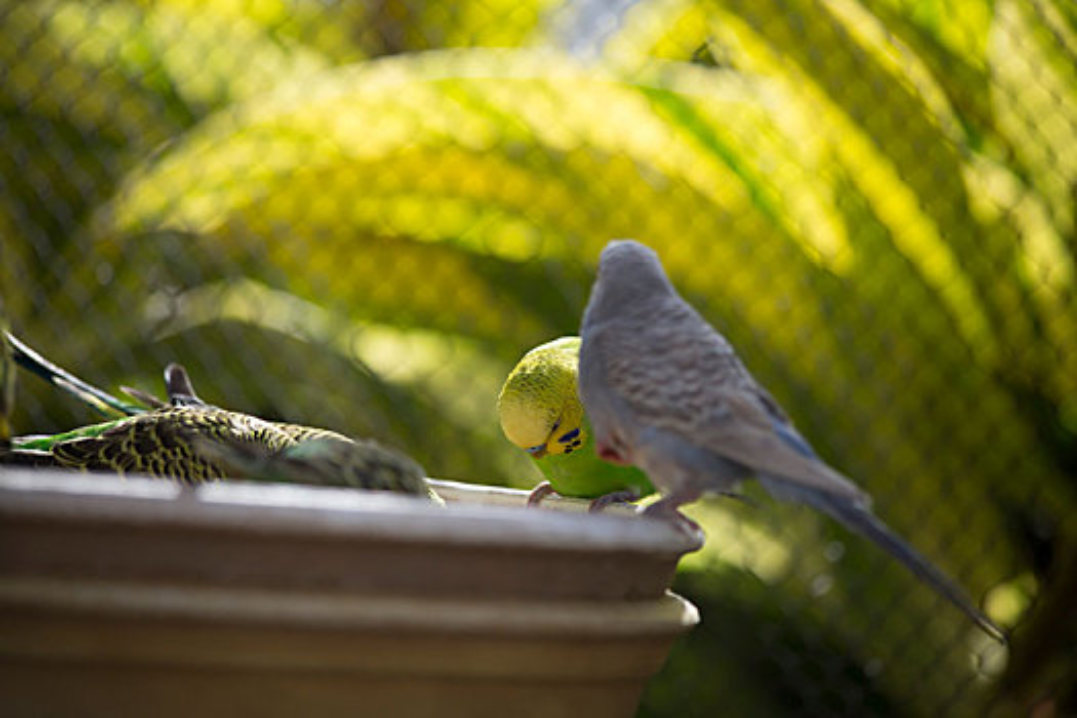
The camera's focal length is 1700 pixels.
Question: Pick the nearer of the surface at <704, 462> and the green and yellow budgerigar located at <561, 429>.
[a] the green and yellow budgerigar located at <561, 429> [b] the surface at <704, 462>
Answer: b

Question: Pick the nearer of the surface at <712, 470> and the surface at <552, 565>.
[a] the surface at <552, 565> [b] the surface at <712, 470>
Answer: a

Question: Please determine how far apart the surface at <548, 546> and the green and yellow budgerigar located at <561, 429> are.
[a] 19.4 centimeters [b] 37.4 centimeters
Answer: a

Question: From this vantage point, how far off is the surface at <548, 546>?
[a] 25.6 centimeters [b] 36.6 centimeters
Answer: b

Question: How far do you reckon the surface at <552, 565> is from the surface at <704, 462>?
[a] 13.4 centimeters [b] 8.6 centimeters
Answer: b

